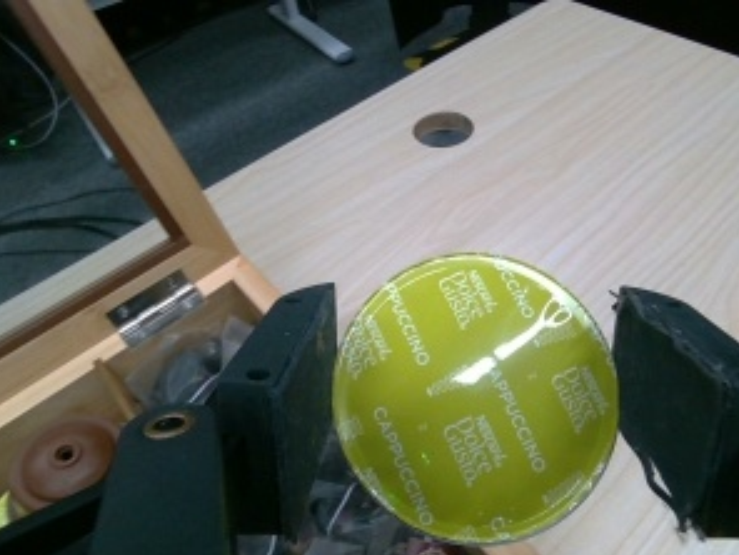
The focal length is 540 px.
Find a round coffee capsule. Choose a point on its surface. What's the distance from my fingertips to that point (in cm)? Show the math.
Where the fingertips would meet: pixel (478, 336), depth ≈ 11.4 cm
Round coffee capsule: pixel (478, 391), depth ≈ 9.3 cm
Forward = object depth - fingertip depth = 9.3 - 11.4 = -2.1 cm
Right of the fingertips ≈ -0.2 cm
Down from the fingertips ≈ 0.8 cm
Straight-line distance = √(forward² + right² + down²) = √((-2.1)² + (-0.2)² + 0.8²) = 2.3 cm
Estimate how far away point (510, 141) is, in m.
0.430
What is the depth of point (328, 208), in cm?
39.8
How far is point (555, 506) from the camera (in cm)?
8.8
